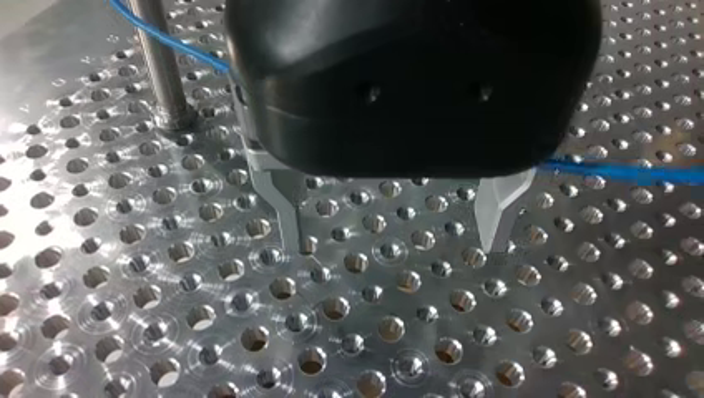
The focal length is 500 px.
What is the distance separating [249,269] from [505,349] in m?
0.092

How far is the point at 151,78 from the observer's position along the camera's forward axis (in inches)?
8.04

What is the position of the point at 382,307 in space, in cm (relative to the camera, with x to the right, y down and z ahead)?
(0.9, 3.2, 17.5)

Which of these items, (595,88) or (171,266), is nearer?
(171,266)

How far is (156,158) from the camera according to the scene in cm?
21.1

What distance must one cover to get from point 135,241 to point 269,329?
0.209 ft

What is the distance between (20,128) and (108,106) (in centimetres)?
3.6

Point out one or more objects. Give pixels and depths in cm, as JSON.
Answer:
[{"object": "slim upright metal post", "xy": [161, 75], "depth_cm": 20.2}]

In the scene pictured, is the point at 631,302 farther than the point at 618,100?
No

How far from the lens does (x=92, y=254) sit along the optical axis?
0.180 metres

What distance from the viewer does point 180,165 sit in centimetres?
21.0

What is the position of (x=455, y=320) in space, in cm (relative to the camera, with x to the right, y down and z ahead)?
(3.4, 3.7, 17.4)

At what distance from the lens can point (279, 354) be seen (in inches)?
6.38

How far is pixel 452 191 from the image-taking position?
0.691ft

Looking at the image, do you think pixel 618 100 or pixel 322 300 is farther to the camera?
pixel 618 100

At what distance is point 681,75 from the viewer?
10.84 inches

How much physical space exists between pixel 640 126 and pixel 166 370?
0.233 m

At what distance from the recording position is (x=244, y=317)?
0.555 feet
